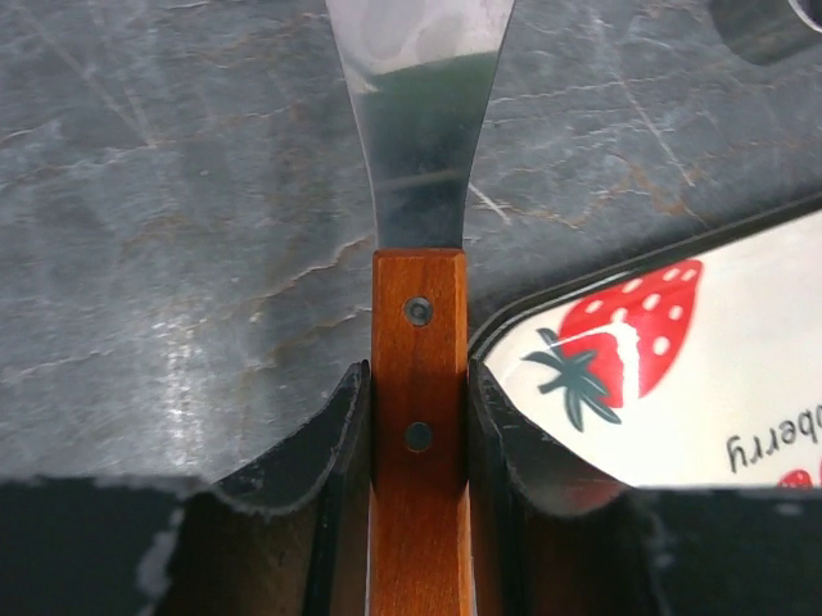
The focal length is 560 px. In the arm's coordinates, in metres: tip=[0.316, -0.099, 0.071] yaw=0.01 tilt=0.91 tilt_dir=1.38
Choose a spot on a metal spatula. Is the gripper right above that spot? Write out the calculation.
Metal spatula: at (420, 45)
Spot straight below the gripper: (424, 378)
Error right in the picture ≈ -0.008 m
Error up in the picture ≈ 0.074 m
Picture right, in the arm's axes = (cos(yaw), sin(yaw)) = (cos(0.01), sin(0.01)) = (1.000, 0.010)
Picture up, in the arm's axes = (-sin(yaw), cos(yaw)) = (-0.010, 1.000)
Move = error right × picture right + error up × picture up = -0.008 × (1.000, 0.010) + 0.074 × (-0.010, 1.000) = (-0.009, 0.074) m
New position = tip + move = (0.316, -0.099) + (-0.009, 0.074) = (0.307, -0.025) m
Length of the move = √((-0.009)² + 0.074²) = 0.075 m
Lined up (within 0.02 m)? 0.075 ≥ 0.02, so no
